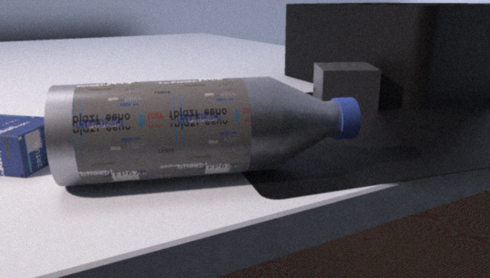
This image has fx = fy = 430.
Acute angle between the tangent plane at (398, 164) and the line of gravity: 90°
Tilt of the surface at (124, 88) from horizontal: 18°
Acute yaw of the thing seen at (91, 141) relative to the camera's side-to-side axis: 11°
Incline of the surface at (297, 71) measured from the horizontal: 90°
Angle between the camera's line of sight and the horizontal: 18°
